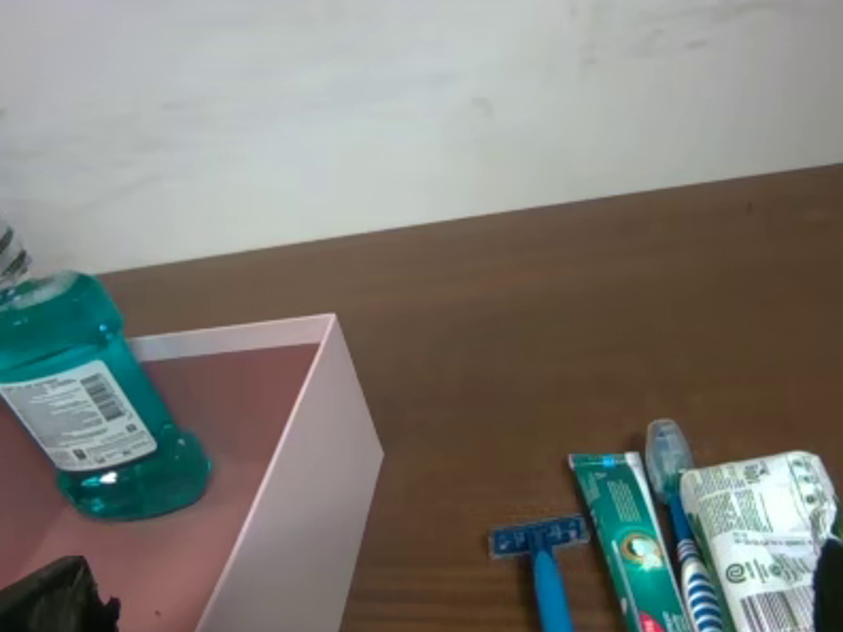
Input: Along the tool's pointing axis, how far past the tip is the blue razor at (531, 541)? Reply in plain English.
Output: The forward offset of the blue razor at (531, 541) from the gripper's fingertips along the tool axis is 0.162 m.
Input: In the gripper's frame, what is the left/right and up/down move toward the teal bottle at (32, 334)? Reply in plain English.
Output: To line the gripper up with the teal bottle at (32, 334) in its own frame, it should move 0.170 m left and 0.047 m down.
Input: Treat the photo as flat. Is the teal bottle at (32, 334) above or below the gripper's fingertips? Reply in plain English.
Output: In the photo, the teal bottle at (32, 334) is above the gripper's fingertips.
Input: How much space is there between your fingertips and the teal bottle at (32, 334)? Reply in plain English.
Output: The gap from the gripper tips to the teal bottle at (32, 334) is around 0.262 m.
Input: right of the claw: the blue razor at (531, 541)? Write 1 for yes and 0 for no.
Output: 1
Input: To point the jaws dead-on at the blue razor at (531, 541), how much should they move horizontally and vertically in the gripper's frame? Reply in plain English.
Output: To line the gripper up with the blue razor at (531, 541) in its own frame, it should move 0.043 m right and 0.130 m down.
